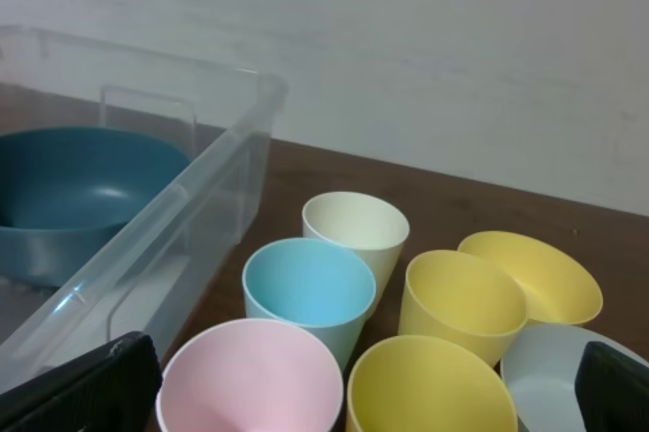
| TCP line-up move for the pink cup at column 249, row 400 | Left by 6.1 centimeters; down by 12.0 centimeters. |
| fingertip plane to the yellow bowl at column 463, row 303 | 18.6 centimeters. |
| the yellow cup at column 561, row 289 forward offset from the gripper tips along the tool axis | 25.7 centimeters. |
